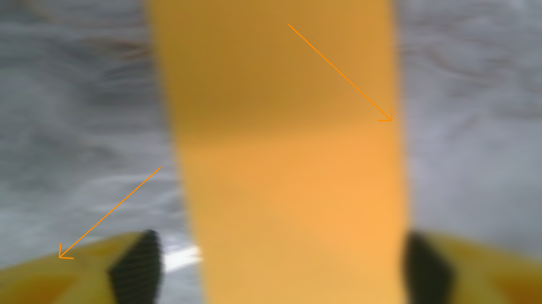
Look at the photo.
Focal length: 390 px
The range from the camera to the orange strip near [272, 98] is sixteen centimetres.
